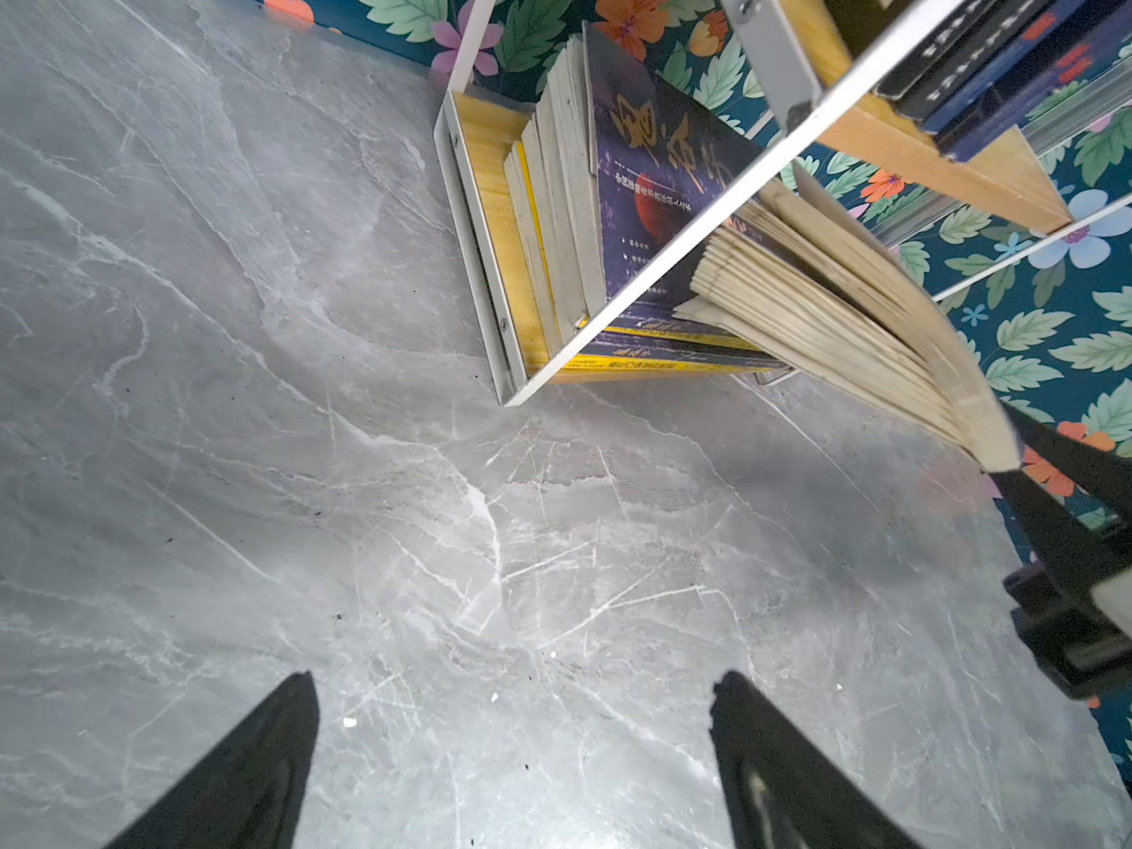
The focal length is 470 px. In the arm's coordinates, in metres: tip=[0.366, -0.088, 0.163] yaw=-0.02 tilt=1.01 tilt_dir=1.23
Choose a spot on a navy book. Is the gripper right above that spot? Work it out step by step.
Navy book: at (845, 324)
Going straight down, the gripper lands at: (366, 697)
Offset right in the picture: about 0.153 m
Offset up in the picture: about 0.134 m
Picture right, in the arm's axes = (cos(yaw), sin(yaw)) = (cos(-0.02), sin(-0.02)) = (1.000, -0.020)
Picture up, in the arm's axes = (-sin(yaw), cos(yaw)) = (0.020, 1.000)
Move = offset right * picture right + offset up * picture up = 0.153 * (1.000, -0.020) + 0.134 * (0.020, 1.000) = (0.156, 0.131) m
Target = tip + move = (0.366, -0.088) + (0.156, 0.131) = (0.522, 0.043) m
Length of the move = sqrt(0.156^2 + 0.131^2) = 0.204 m
Lined up (within 0.02 m)? 0.204 >= 0.02, so no
